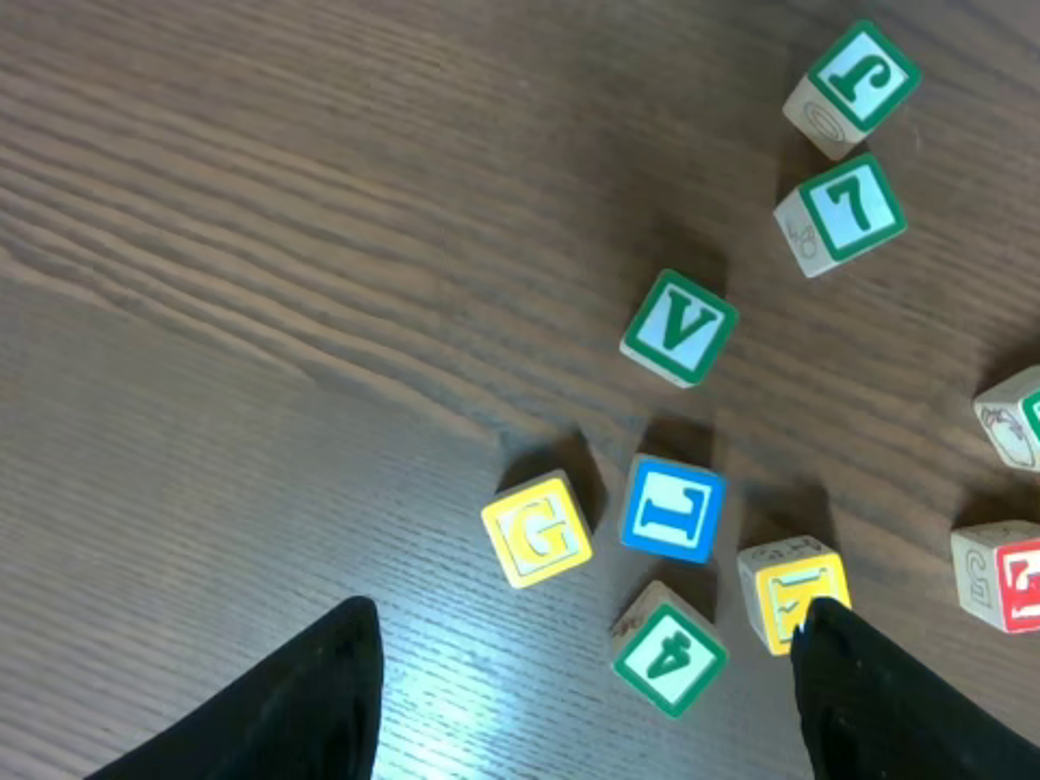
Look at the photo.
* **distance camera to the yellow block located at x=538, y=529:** 9 inches.
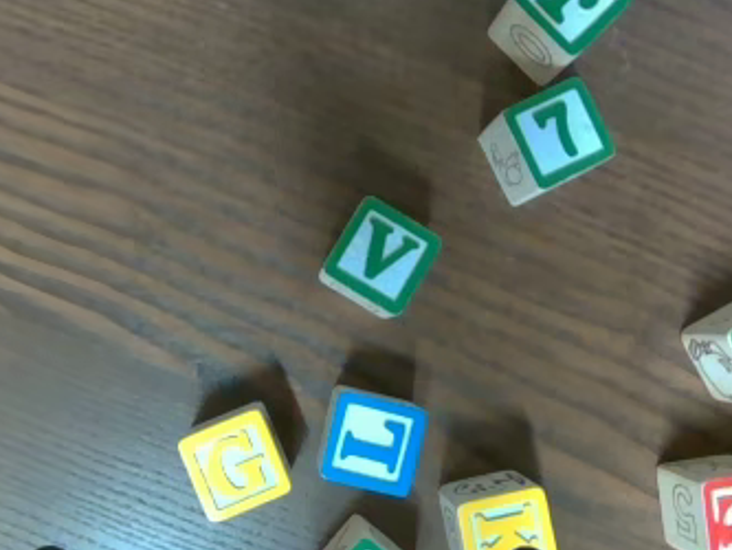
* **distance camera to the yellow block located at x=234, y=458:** 9 inches.
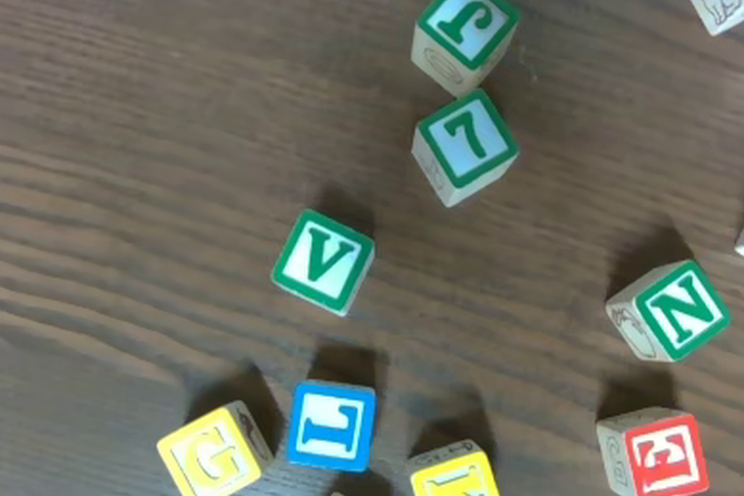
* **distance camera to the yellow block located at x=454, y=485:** 9 inches.
